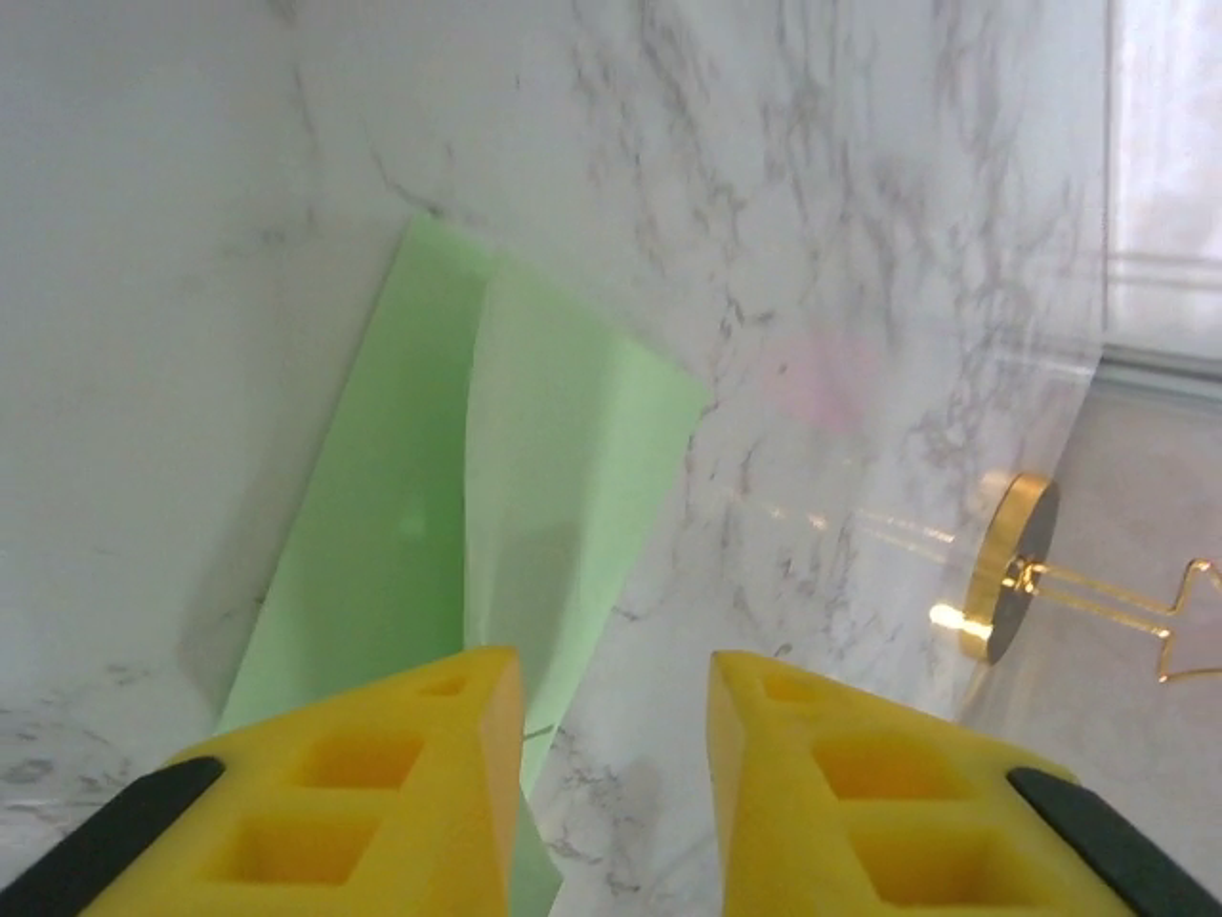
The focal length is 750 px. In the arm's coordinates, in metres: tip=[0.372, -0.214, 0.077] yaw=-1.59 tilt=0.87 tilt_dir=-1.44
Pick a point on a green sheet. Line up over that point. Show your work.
Green sheet: at (384, 591)
Where the gripper would land: (336, 522)
Offset right in the picture ≈ 0.007 m
Offset up in the picture ≈ -0.019 m
Picture right, in the arm's axes = (cos(yaw), sin(yaw)) = (cos(-1.59), sin(-1.59)) = (-0.019, -1.000)
Picture up, in the arm's axes = (-sin(yaw), cos(yaw)) = (1.000, -0.019)
Move = offset right × picture right + offset up × picture up = 0.007 × (-0.019, -1.000) + (-0.019) × (1.000, -0.019) = (-0.019, -0.007) m
Target = tip + move = (0.372, -0.214) + (-0.019, -0.007) = (0.353, -0.221) m
Length of the move = √((-0.019)² + (-0.007)²) = 0.02025 m
Already lined up (within 0.02 m)? 0.02025 ≥ 0.02, so no
